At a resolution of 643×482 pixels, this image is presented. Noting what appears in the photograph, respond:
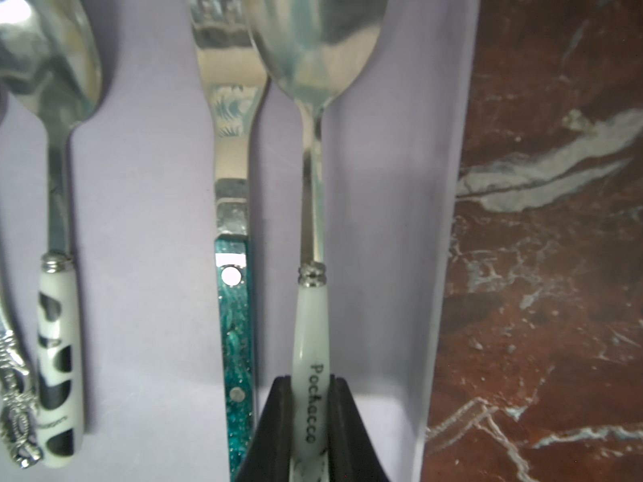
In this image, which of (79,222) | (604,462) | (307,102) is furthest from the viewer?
(604,462)

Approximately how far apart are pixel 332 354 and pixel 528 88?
0.109 meters

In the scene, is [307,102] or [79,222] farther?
[79,222]

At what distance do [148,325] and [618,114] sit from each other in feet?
0.594

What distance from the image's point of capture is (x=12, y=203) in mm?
97

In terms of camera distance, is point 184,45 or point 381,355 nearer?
point 184,45

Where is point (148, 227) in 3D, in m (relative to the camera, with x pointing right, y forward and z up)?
(-0.064, 0.098, 0.005)

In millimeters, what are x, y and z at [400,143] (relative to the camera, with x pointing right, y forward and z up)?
(25, 89, 30)

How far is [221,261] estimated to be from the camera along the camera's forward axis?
0.092 m

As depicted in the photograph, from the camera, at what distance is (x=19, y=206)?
0.320ft

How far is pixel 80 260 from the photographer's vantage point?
0.103m

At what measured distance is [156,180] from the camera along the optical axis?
94 mm

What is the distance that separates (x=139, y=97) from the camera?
8.7 cm

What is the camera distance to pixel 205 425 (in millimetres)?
120

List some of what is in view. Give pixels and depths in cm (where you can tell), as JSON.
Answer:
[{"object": "white-handled spoon", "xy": [312, 174]}, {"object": "teal-handled fork", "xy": [232, 209], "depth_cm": 9.3}, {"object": "cow-patterned spoon", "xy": [56, 354], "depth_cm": 10.2}]

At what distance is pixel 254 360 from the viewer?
107mm

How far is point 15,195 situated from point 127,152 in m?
0.049

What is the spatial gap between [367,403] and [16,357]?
152 mm
